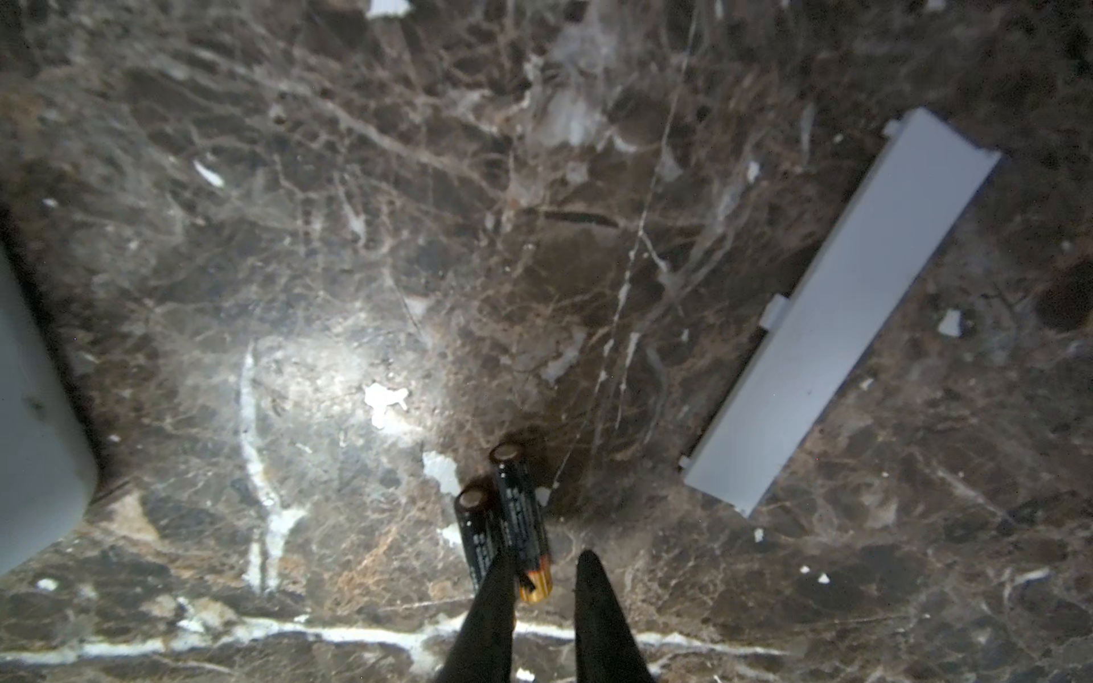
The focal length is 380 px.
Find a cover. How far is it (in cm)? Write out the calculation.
Location: (841, 312)
Endpoints: (795, 286), (873, 340)
Size in pixels = √((873 − 795)² + (340 − 286)²) = 95 px
True size ≈ 2.5 cm
Depth = focal length × true size ÷ size in pixels = 380 × 2.5 ÷ 95 = 10.0 cm
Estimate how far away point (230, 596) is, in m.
0.114
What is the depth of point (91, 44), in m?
0.075
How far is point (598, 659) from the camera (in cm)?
6.5
